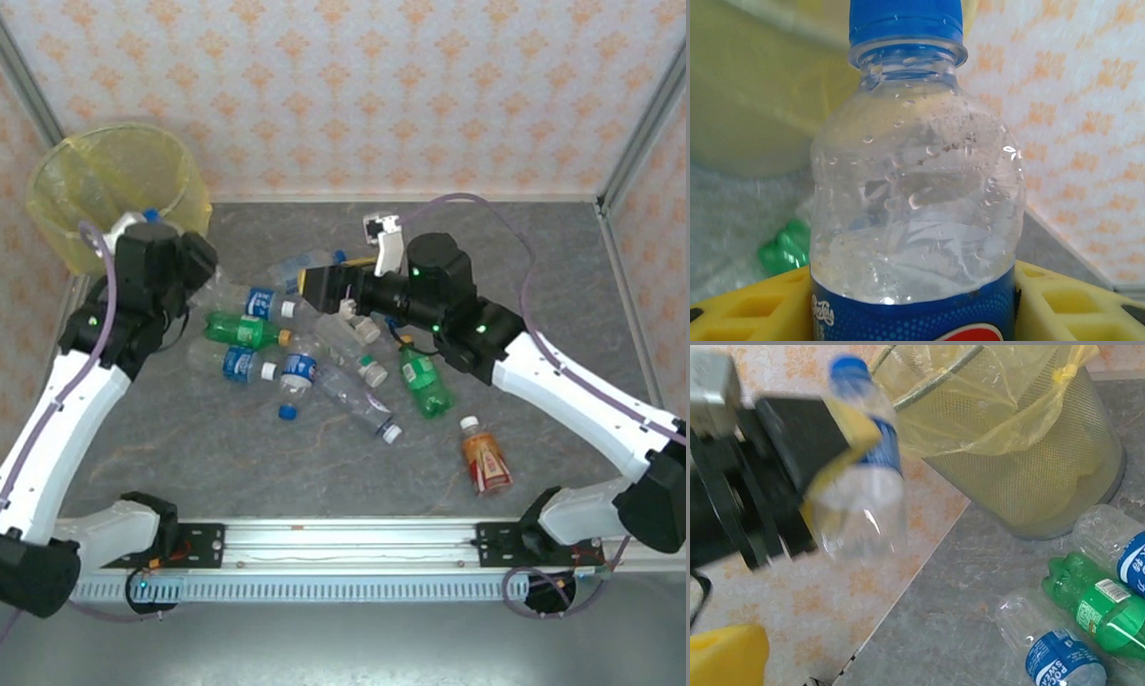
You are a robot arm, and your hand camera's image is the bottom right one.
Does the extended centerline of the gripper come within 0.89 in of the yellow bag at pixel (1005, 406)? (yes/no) no
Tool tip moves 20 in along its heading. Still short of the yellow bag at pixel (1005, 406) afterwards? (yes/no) no
